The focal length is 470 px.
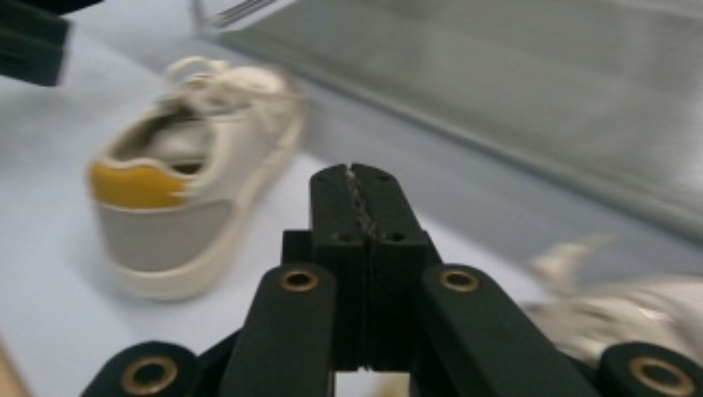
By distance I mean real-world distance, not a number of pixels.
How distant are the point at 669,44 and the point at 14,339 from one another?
446 mm

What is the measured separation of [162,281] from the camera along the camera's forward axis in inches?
7.95

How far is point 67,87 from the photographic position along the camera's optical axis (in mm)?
345

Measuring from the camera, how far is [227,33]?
37.9 centimetres

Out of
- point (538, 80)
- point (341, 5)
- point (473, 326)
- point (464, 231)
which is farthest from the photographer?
point (341, 5)

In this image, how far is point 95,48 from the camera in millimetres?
388

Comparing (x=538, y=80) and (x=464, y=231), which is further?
(x=538, y=80)

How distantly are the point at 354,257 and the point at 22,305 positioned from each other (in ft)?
0.694

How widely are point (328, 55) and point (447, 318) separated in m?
0.323

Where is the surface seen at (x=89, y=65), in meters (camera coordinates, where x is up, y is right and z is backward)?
(0.110, -0.218, -0.366)

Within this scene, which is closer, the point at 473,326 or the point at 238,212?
the point at 473,326

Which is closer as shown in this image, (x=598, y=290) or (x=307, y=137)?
(x=598, y=290)

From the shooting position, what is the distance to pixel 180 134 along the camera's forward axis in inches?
8.77

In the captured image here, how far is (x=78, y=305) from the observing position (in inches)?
8.39

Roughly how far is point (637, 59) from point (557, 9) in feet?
0.285

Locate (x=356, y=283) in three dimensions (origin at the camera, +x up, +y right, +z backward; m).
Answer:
(-0.014, 0.001, -0.080)

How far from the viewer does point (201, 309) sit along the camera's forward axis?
21.1cm

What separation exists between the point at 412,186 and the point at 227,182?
10.5 centimetres

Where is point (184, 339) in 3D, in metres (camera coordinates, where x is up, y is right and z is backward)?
(-0.061, -0.073, -0.201)

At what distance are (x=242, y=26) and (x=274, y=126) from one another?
0.196 metres

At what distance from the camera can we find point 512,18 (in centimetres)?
38.9

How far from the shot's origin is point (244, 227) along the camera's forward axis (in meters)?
0.242

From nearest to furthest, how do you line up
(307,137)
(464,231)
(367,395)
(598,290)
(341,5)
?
(367,395)
(598,290)
(464,231)
(307,137)
(341,5)
